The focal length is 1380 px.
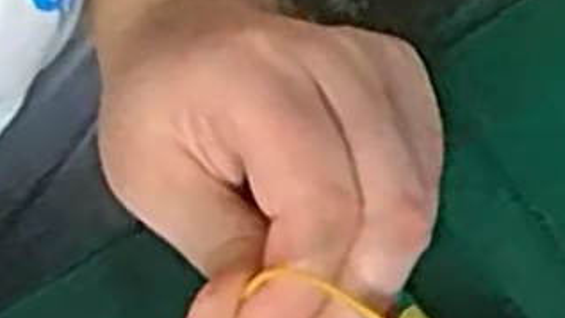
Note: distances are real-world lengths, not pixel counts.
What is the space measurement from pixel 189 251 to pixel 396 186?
0.188 feet

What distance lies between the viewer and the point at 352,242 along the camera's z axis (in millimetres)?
312

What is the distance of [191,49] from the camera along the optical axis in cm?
32.8

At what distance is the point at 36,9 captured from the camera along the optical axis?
1.054ft

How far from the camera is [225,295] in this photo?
0.320 metres

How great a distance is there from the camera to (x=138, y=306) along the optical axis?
1.183 feet

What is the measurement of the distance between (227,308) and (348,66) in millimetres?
64

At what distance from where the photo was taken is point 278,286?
1.026 feet

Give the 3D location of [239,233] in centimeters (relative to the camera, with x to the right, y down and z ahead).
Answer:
(-1.0, 1.8, 33.7)

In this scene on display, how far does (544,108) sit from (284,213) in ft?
0.322

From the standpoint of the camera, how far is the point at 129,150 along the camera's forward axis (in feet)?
1.176

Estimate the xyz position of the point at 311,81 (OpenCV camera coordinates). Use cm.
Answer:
(0.7, -1.8, 32.4)

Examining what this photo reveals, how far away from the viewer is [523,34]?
0.383 metres

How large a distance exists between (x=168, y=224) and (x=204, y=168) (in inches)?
0.68

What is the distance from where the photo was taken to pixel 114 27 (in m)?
0.382

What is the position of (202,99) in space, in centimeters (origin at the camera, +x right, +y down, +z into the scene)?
(-1.9, -1.4, 32.8)
